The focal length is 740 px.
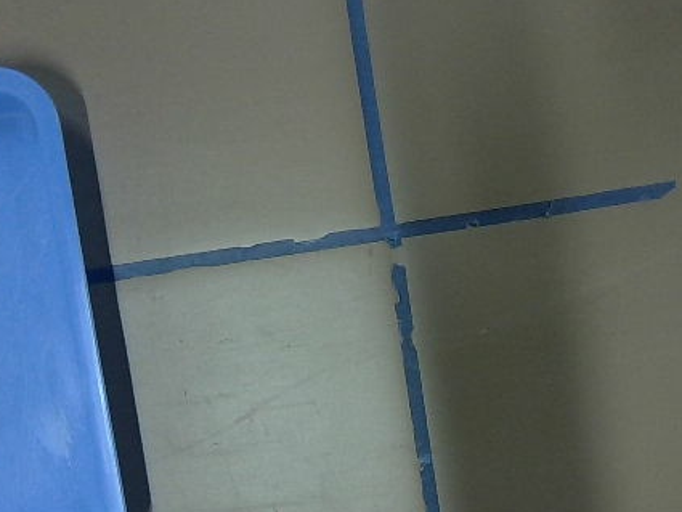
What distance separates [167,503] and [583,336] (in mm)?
301

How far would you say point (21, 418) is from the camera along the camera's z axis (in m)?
0.503

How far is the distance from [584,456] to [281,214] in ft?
0.852

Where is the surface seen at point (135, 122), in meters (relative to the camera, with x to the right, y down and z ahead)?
(-0.128, -0.083, 0.481)

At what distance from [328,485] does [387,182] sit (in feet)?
0.682

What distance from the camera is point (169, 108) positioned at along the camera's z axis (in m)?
0.479

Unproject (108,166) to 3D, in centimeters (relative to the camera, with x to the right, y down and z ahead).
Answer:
(-14.7, -5.6, 48.5)

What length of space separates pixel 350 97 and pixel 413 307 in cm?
14.0

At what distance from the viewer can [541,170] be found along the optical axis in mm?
471

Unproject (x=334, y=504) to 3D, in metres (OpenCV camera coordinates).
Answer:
(-0.004, 0.170, 0.501)

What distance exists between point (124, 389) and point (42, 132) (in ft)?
0.557

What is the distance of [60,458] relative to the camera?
50.4 cm

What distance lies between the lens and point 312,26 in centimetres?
46.9

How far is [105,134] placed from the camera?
0.483 m

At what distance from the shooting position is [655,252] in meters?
0.472

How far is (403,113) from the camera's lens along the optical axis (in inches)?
18.57

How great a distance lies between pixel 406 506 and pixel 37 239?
0.298 metres

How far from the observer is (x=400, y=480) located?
0.497 metres
